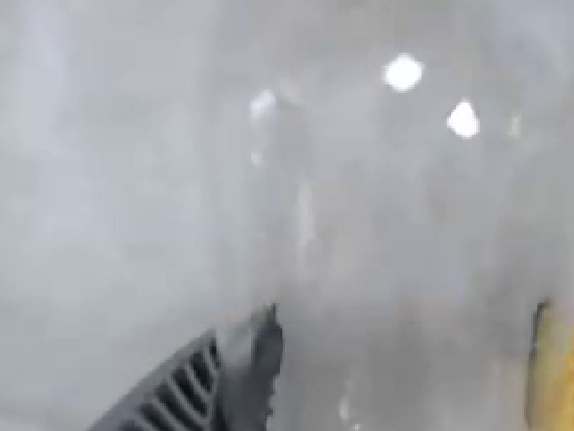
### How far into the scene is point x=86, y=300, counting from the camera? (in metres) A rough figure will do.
0.13 metres

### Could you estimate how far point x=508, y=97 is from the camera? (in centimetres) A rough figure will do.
12 centimetres

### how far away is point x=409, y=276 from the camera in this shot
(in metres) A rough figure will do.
0.13 metres

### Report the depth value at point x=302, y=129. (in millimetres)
127 millimetres

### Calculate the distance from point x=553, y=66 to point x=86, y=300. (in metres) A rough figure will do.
0.08 metres

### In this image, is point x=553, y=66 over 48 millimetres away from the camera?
yes

